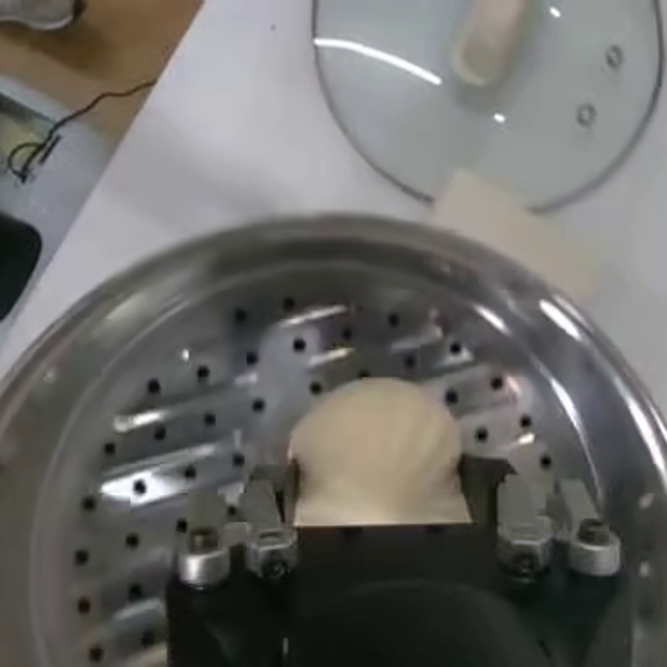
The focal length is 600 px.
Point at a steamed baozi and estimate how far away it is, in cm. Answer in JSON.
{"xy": [372, 455], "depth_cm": 23.0}
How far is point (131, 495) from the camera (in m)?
0.289
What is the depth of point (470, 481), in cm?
22.6
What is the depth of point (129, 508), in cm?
28.9
